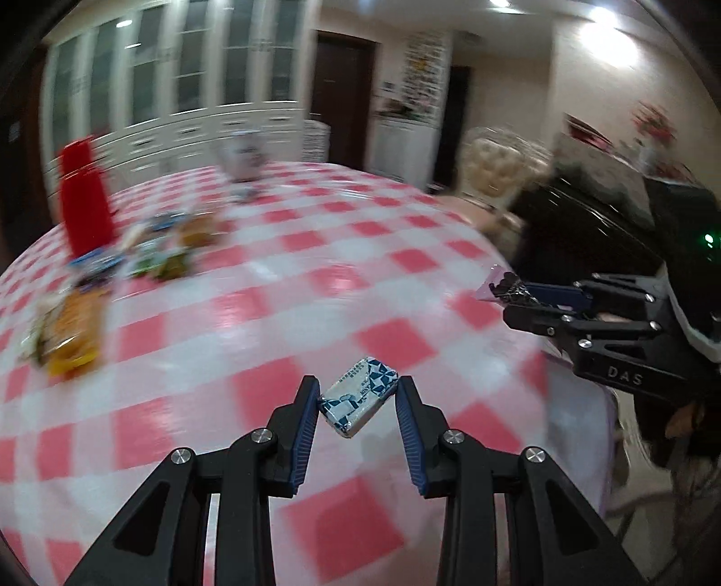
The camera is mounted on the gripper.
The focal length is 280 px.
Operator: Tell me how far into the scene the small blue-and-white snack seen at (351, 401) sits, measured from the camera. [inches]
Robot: 4.0 inches
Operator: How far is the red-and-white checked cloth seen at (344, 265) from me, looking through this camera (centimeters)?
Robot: 33.7 centimeters
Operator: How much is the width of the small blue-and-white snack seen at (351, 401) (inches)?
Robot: 0.8 inches
